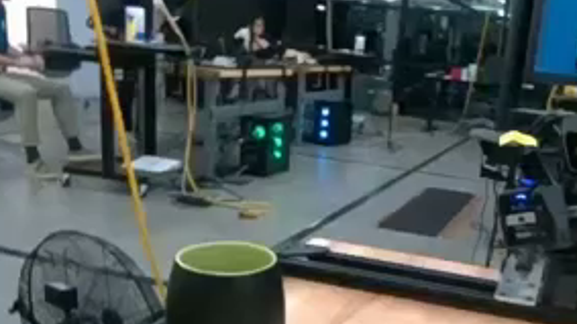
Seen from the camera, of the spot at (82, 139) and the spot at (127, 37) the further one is the spot at (82, 139).
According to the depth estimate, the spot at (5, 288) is 3.05 metres from the camera.
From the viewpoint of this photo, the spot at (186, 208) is 4.38 metres away.
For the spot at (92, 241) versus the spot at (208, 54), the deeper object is the spot at (208, 54).
